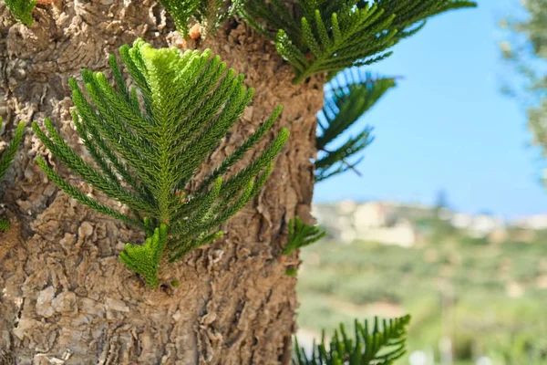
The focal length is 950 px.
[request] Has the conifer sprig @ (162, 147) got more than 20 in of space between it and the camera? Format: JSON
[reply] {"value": true}
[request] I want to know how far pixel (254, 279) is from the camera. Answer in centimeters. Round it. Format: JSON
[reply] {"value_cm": 100}
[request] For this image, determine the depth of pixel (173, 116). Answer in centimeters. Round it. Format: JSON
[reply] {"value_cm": 77}
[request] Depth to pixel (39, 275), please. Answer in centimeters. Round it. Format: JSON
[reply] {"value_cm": 94}
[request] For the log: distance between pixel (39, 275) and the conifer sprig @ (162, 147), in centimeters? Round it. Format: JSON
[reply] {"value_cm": 24}
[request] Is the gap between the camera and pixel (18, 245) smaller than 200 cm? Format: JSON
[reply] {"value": true}
